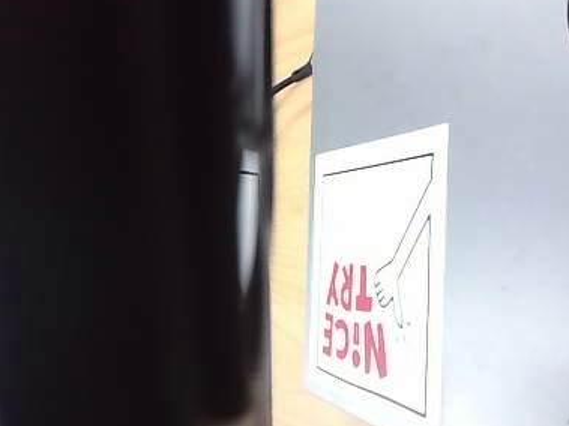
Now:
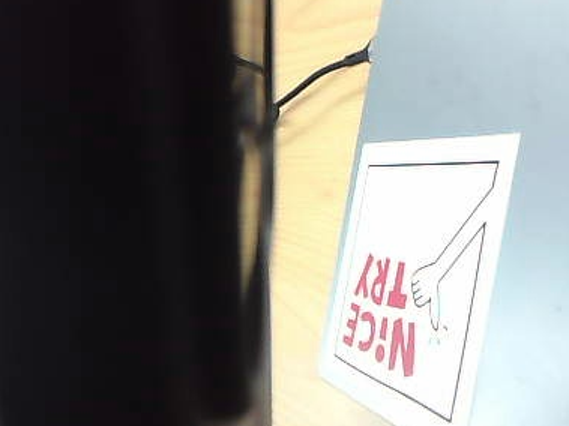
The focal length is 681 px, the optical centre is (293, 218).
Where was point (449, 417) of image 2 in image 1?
[424, 412]
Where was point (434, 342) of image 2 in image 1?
[401, 340]
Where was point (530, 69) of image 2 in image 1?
[449, 59]
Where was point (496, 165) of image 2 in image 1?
[431, 157]
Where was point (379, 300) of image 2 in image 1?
[348, 306]
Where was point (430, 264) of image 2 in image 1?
[387, 264]
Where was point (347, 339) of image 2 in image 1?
[326, 349]
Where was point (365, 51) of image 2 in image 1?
[308, 65]
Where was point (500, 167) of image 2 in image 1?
[435, 158]
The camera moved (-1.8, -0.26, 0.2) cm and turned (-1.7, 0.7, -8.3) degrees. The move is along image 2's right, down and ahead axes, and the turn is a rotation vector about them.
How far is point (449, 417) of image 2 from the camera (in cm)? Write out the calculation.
Match in image 1: (424, 412)
Lens distortion: small
With the camera's turn undone = (424, 412) rotated by (1.7, -0.7, 8.3) degrees = (387, 406)
Disparity in x = 387 - 449 = -62 px
Pixels from centre = 387 - 293 = 94 px
Depth = (focal length * move right - pixels from centre * move ahead) / disparity = (681 * (-1.8) - 94 * 0.2) / (-62) = (-1225.8 - 18.8) / (-62) = -1244.6 / (-62) = 20.1 cm
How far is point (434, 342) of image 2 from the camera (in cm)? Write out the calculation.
Match in image 1: (401, 340)
Lens distortion: small
With the camera's turn undone = (401, 340) rotated by (1.7, -0.7, 8.3) degrees = (375, 333)
Disparity in x = 375 - 434 = -59 px
Pixels from centre = 375 - 293 = 82 px
Depth = (focal length * move right - pixels from centre * move ahead) / disparity = (681 * (-1.8) - 82 * 0.2) / (-59) = (-1225.8 - 16.4) / (-59) = -1242.2 / (-59) = 21.1 cm
